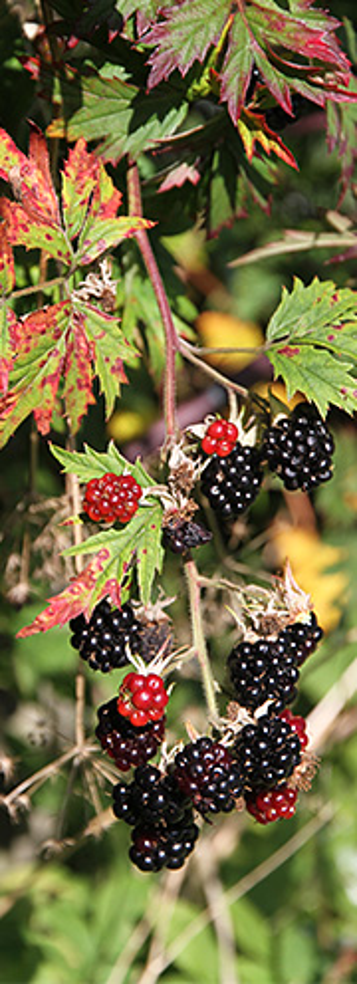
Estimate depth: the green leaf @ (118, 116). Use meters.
Its depth is about 0.352 m.

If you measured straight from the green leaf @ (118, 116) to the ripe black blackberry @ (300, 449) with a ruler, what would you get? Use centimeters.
The distance is about 10.0 cm.

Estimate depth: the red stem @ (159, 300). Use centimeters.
Maybe 34.4 cm.

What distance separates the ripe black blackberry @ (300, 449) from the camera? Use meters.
Its depth is about 0.323 m.

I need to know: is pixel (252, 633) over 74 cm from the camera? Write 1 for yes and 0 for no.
0

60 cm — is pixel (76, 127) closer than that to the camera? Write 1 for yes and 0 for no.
1

